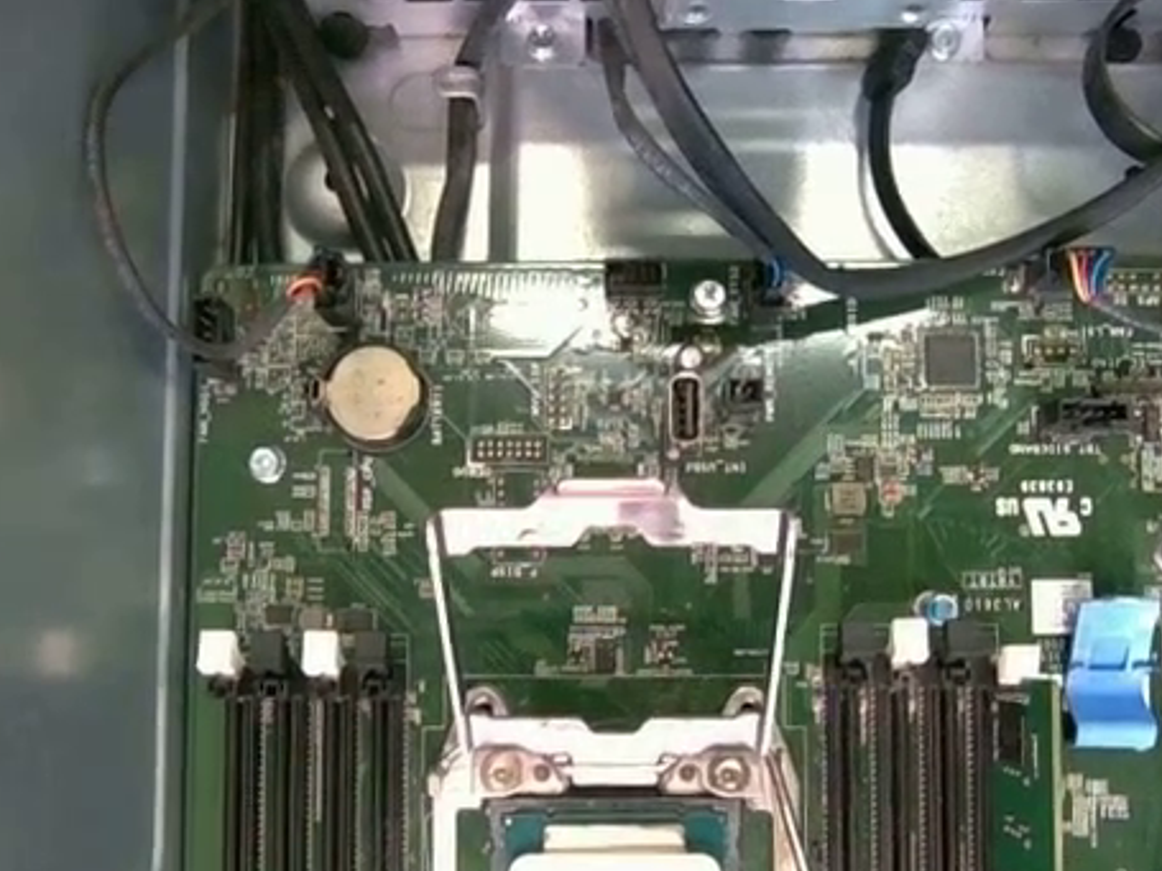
Prompt: How broad is the blue clip near (1114, 632), in inches?
Response: 0.7 inches

Prompt: Let me know the length of the blue clip near (1114, 632). (Unit: inches)
Response: 1.2 inches

Prompt: Find the distance between the blue clip near (1114, 632) and the camera. (Unit: inches)
Response: 8.1 inches

